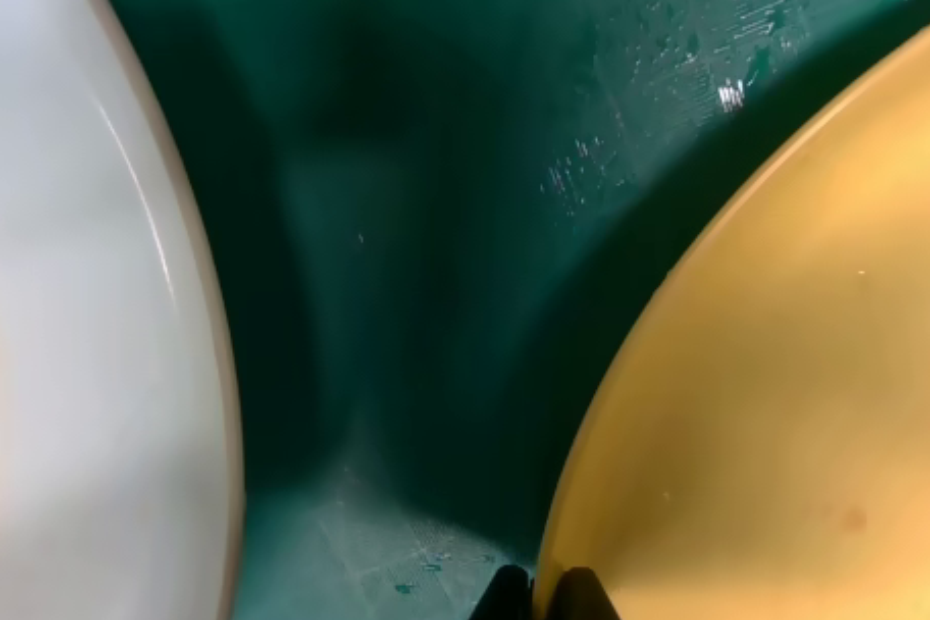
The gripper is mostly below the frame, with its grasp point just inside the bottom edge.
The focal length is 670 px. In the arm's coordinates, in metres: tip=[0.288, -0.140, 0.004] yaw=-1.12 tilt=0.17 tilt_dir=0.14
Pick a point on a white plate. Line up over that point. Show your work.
White plate: at (62, 576)
Where the gripper would land: (535, 566)
Error right in the image ≈ -0.065 m
Error up in the image ≈ 0.005 m
Image right, in the arm's axes = (cos(yaw), sin(yaw)) = (cos(-1.12), sin(-1.12)) = (0.436, -0.900)
Image up, in the arm's axes = (-sin(yaw), cos(yaw)) = (0.900, 0.436)
Move = error right × image right + error up × image up = -0.065 × (0.436, -0.900) + 0.005 × (0.900, 0.436) = (-0.024, 0.061) m
Target = tip + move = (0.288, -0.140) + (-0.024, 0.061) = (0.264, -0.079) m
Distance to move = √((-0.024)² + 0.061²) = 0.066 m
Lined up before the move (within 0.02 m)? 0.066 ≥ 0.02, so no
